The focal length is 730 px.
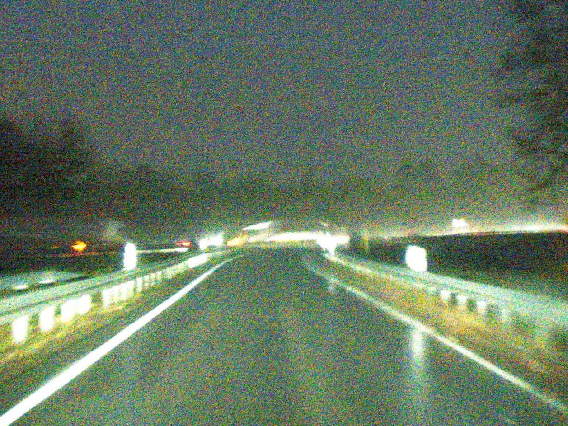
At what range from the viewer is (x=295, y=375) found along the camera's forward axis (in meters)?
8.35

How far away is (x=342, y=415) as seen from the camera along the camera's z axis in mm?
6539

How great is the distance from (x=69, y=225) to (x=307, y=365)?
70.6 metres

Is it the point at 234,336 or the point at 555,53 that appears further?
the point at 555,53

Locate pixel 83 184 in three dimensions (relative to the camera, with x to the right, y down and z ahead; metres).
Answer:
(-7.81, -1.07, 28.33)

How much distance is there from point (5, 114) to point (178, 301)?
13.7 meters

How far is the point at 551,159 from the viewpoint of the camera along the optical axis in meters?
15.6

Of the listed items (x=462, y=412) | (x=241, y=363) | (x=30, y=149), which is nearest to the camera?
(x=462, y=412)

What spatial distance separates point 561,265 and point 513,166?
13.6ft

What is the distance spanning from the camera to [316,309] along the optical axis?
16696mm

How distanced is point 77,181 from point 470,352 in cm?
2104

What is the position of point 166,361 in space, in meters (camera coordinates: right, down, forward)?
(-1.52, 1.82, 9.35)

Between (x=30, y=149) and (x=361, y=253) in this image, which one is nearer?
(x=30, y=149)

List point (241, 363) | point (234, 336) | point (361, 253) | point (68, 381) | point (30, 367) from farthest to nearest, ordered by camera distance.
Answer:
1. point (361, 253)
2. point (234, 336)
3. point (241, 363)
4. point (30, 367)
5. point (68, 381)

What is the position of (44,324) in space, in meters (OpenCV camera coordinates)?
(-4.13, 1.83, 12.50)

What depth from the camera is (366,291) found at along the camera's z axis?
22.4m

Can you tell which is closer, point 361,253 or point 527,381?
point 527,381

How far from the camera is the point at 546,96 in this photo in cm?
1570

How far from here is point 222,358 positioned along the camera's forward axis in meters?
9.63

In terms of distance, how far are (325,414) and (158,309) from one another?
942 cm

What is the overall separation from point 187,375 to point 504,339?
5.12m

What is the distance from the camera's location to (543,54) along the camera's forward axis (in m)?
13.8

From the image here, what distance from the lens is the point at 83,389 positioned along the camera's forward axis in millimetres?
7689
